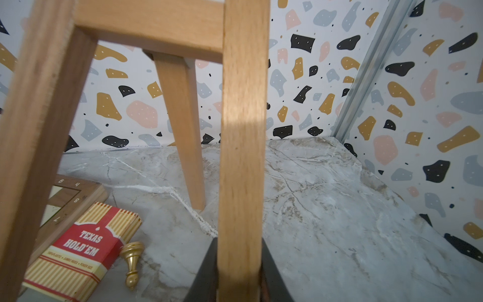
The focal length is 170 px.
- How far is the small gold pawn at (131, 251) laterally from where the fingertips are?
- left by 0.122 m
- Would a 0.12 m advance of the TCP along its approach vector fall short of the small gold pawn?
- no
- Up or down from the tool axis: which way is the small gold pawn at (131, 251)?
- down
